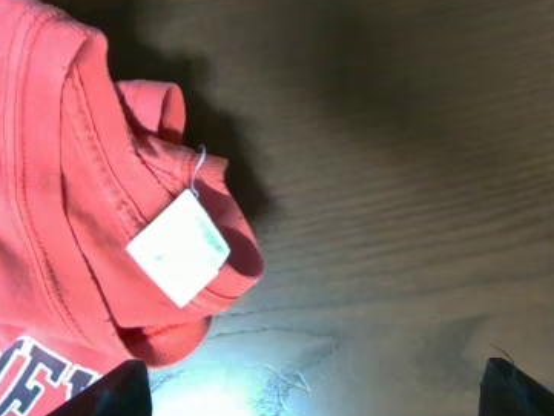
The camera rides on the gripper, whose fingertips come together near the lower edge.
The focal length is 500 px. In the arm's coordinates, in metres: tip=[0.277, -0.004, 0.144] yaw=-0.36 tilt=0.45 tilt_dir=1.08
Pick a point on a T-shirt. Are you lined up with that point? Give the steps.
T-shirt: at (16, 160)
Spot straight below the gripper: (294, 292)
Offset right in the image ≈ -0.106 m
Offset up in the image ≈ 0.057 m
Image right, in the arm's axes = (cos(yaw), sin(yaw)) = (cos(-0.36), sin(-0.36)) = (0.936, -0.352)
Image up, in the arm's axes = (-sin(yaw), cos(yaw)) = (0.352, 0.936)
Move = offset right · image right + offset up · image up = -0.106 · (0.936, -0.352) + 0.057 · (0.352, 0.936) = (-0.079, 0.091) m
Goal = tip + move = (0.277, -0.004) + (-0.079, 0.091) = (0.198, 0.087) m
Length of the move = √((-0.079)² + 0.091²) = 0.121 m
Lined up (within 0.02 m)? 0.121 ≥ 0.02, so no
